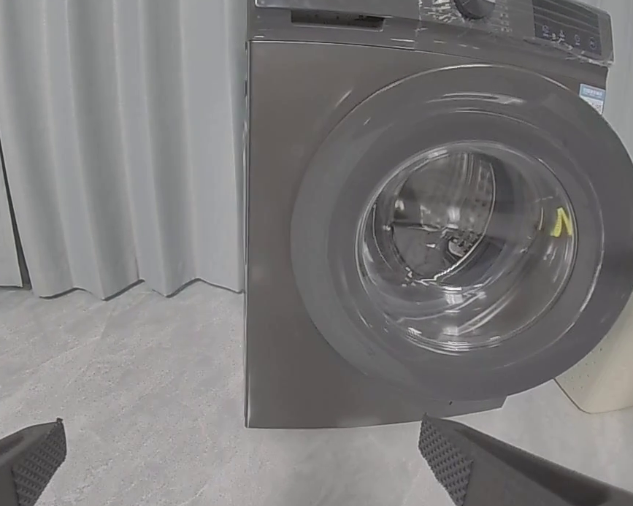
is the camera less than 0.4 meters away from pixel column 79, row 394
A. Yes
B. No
B
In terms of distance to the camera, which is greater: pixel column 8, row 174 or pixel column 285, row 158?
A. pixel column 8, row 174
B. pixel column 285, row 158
A
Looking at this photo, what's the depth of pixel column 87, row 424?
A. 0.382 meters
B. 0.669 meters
B
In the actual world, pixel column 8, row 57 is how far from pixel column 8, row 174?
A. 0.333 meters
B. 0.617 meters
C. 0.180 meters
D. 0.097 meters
A
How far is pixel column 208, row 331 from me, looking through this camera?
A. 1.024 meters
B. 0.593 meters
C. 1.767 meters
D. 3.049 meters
A
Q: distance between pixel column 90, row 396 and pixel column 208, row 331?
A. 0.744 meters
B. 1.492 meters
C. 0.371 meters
C
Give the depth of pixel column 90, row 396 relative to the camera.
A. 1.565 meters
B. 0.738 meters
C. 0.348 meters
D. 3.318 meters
B
